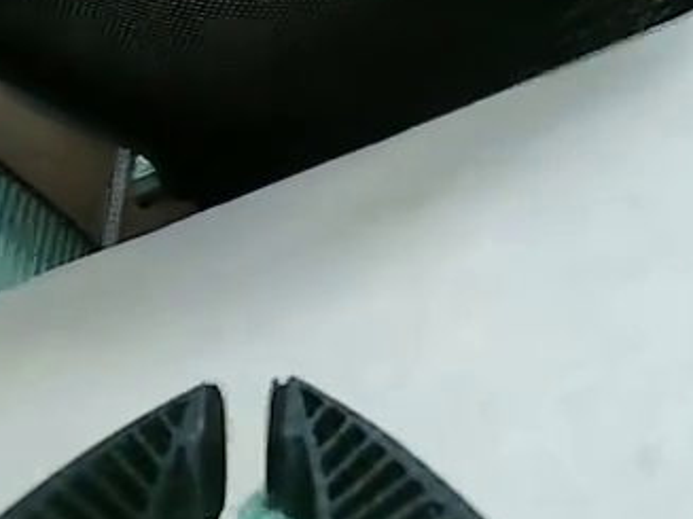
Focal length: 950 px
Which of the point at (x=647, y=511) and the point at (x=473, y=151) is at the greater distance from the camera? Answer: the point at (x=473, y=151)
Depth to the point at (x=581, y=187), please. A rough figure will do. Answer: about 34 centimetres
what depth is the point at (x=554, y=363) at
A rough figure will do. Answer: about 31 centimetres
